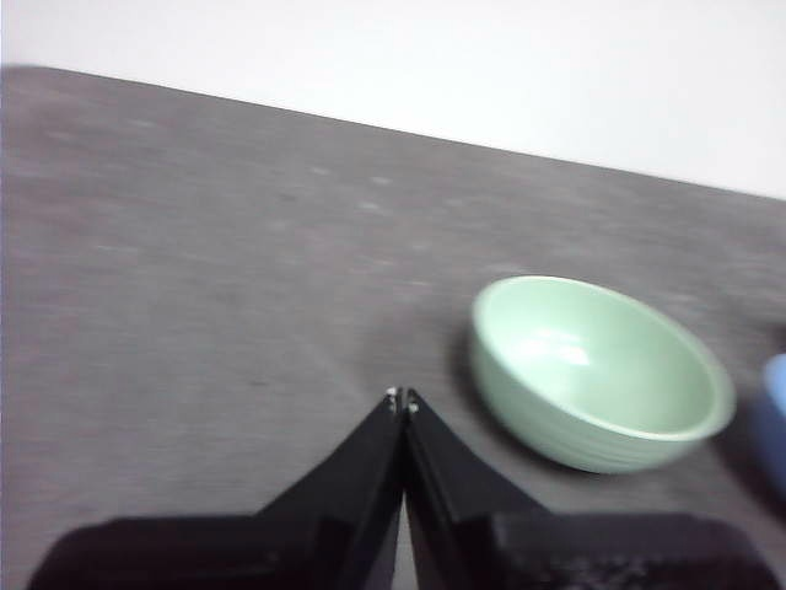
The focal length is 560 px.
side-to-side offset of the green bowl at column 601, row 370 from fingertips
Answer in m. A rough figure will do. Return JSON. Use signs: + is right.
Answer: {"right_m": 0.13}
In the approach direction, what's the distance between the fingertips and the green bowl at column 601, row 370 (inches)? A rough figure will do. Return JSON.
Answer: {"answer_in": 8}
